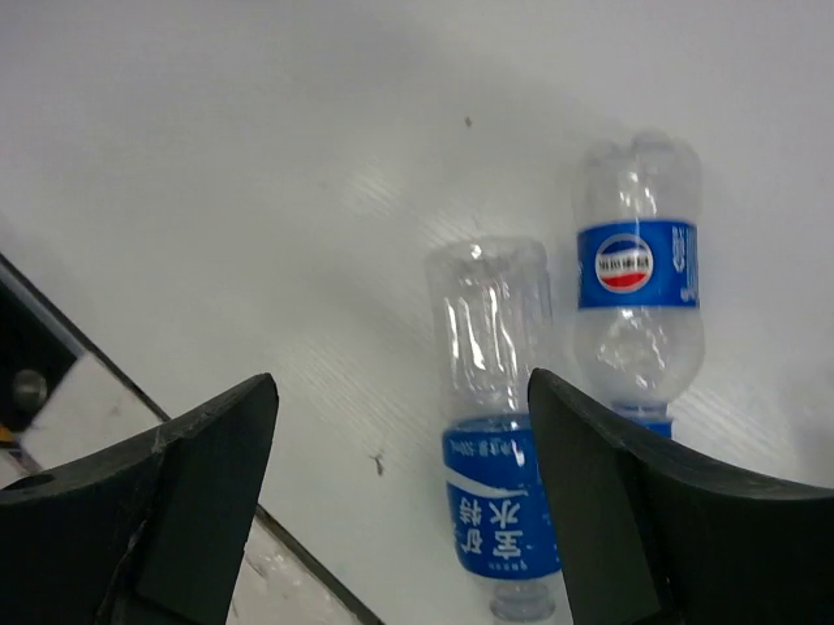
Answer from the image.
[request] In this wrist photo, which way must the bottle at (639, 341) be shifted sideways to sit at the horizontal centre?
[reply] left
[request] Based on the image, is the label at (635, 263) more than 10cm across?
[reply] No
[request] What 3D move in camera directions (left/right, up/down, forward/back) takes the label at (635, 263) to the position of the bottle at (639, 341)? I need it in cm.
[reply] 0.3 to the right / 3.6 down / 0.3 forward
